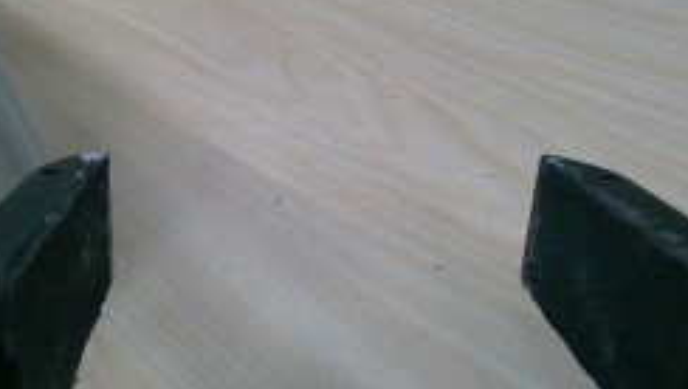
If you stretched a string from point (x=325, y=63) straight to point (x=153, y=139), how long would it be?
6.9 centimetres
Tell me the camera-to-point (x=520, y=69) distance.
22.0 centimetres
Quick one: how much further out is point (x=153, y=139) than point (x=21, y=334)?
12.9 centimetres
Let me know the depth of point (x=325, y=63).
22.1 centimetres
